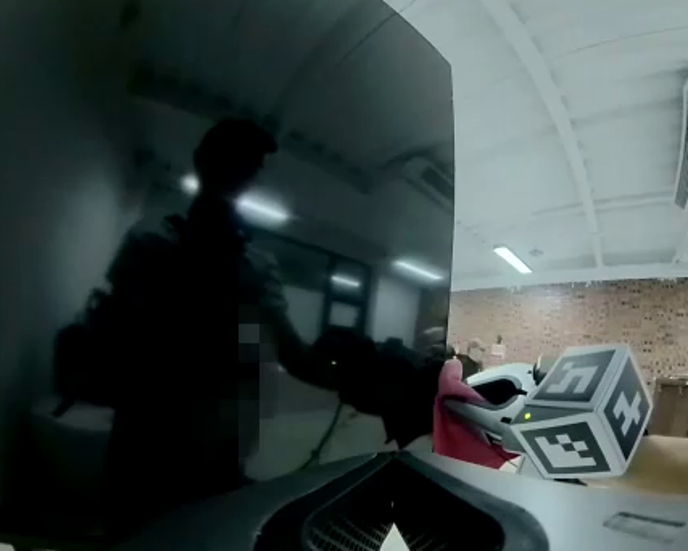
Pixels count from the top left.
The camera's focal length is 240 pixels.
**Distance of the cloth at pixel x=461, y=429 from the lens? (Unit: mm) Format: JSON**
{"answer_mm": 216}

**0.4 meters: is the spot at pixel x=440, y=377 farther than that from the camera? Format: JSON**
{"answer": false}

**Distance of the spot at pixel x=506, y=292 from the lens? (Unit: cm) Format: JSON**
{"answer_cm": 375.8}

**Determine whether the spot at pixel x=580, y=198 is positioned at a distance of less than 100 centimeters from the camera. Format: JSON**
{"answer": false}

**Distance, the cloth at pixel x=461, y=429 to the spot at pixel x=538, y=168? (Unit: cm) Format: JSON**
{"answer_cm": 251.2}

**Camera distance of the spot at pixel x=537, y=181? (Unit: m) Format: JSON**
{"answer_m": 1.905}

